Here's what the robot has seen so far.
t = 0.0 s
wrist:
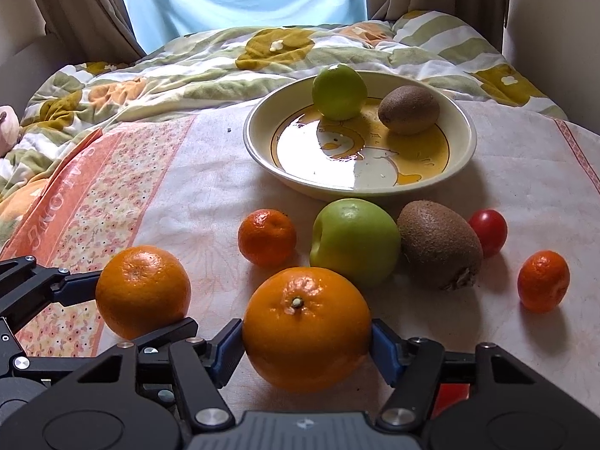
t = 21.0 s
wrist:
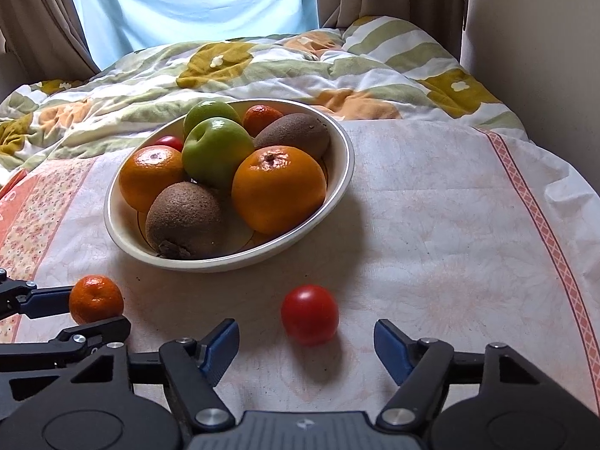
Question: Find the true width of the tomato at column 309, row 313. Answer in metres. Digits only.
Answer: 0.031

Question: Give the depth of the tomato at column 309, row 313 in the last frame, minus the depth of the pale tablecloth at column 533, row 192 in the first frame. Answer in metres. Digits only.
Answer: -0.061

